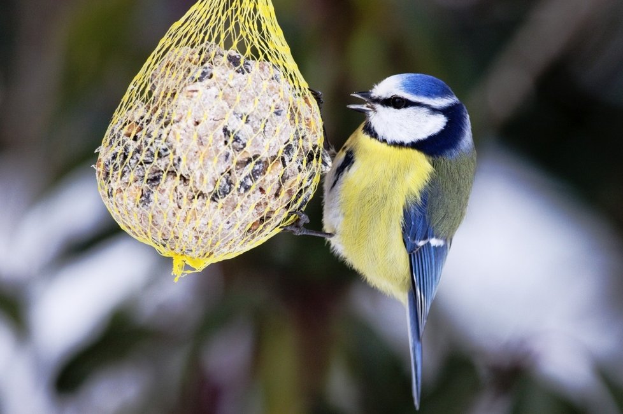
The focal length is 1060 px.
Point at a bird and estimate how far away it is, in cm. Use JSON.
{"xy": [401, 193], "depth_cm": 34.2}
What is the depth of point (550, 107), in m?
0.448
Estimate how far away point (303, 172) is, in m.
0.303
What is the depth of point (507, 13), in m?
0.447
